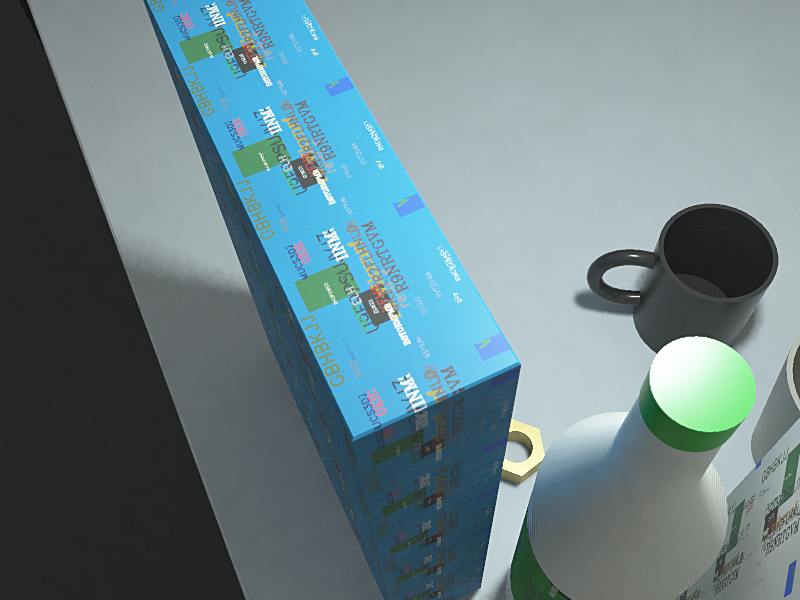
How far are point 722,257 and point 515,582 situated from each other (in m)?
0.260

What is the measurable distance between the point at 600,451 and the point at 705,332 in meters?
0.256

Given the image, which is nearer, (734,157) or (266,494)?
(266,494)

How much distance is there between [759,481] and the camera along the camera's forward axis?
390mm

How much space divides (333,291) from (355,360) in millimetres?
24

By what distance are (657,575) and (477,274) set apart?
322 millimetres

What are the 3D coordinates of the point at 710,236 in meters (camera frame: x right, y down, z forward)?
(0.197, -0.040, 0.579)

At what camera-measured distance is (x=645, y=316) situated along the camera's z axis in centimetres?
58.5

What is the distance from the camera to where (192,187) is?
0.679m

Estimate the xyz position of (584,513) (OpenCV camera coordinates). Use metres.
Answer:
(0.068, 0.078, 0.335)

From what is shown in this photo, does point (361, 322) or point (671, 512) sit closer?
point (361, 322)

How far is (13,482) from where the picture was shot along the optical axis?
149.4 cm

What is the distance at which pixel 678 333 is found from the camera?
0.565 metres

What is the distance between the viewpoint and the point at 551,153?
2.237 feet

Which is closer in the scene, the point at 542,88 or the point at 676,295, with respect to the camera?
the point at 676,295

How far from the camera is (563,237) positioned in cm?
64.5

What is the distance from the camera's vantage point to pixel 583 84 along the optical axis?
2.341 ft
